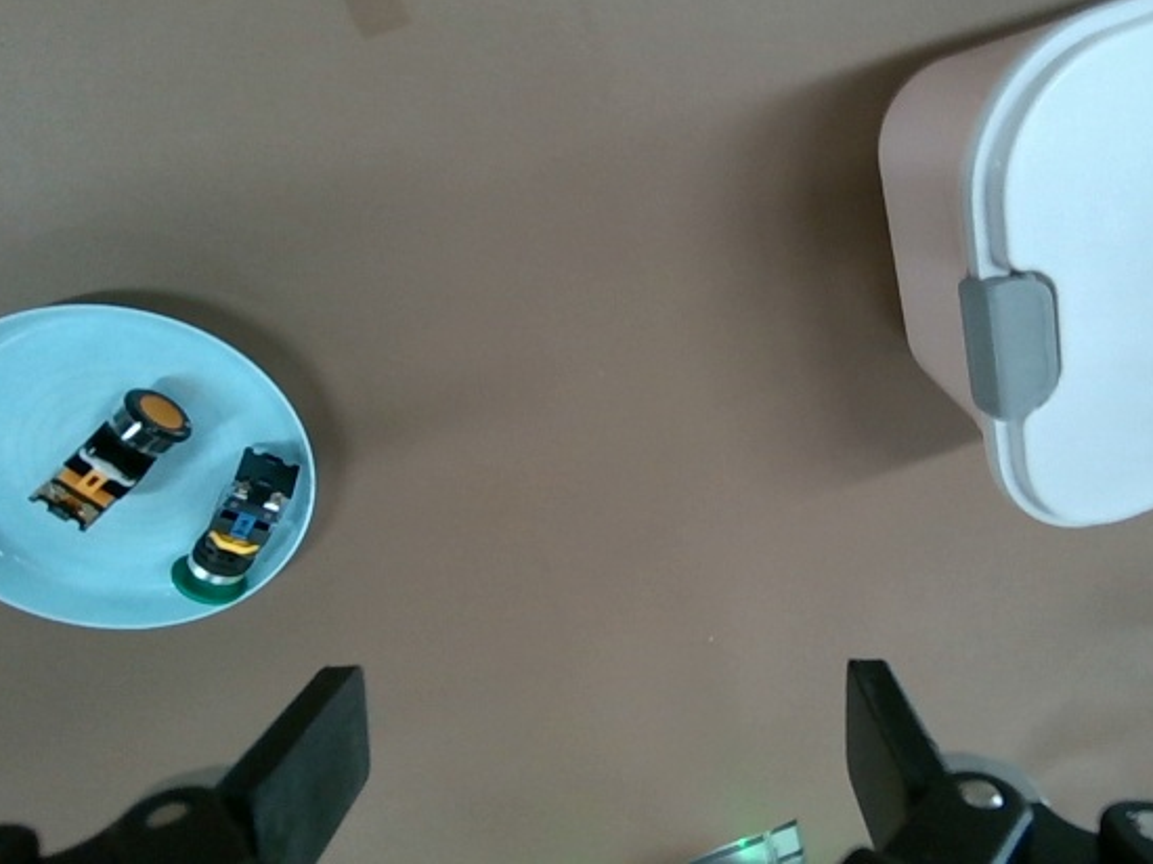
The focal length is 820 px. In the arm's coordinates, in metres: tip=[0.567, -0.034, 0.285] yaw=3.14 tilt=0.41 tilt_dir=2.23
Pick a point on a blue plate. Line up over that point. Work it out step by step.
Blue plate: at (61, 365)
Spot straight below the gripper: (495, 274)
Gap right in the image ~ -0.213 m
Gap up in the image ~ -0.027 m
Image right, in the arm's axes = (cos(yaw), sin(yaw)) = (cos(3.14), sin(3.14)) = (-1.000, 0.002)
Image up, in the arm's axes = (-sin(yaw), cos(yaw)) = (-0.002, -1.000)
Move = gap right * image right + gap up * image up = -0.213 * (-1.000, 0.002) + (-0.027) * (-0.002, -1.000) = (0.213, 0.027) m
Target = tip + move = (0.567, -0.034) + (0.213, 0.027) = (0.780, -0.007) m
Length of the move = sqrt(0.213**2 + 0.027**2) = 0.215 m
Already lined up (within 0.02 m)? 0.215 >= 0.02, so no
